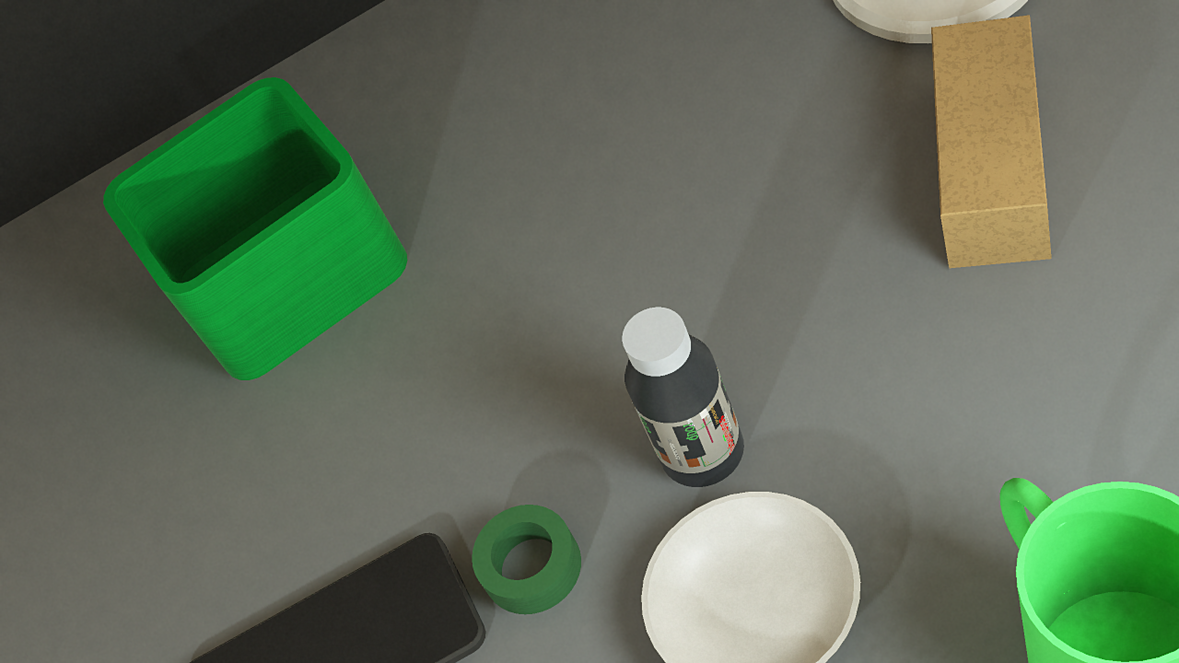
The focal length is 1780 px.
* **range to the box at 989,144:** 35.9 inches
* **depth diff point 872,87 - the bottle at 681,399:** 7.0 inches
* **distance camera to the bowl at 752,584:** 33.9 inches
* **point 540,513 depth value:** 35.2 inches
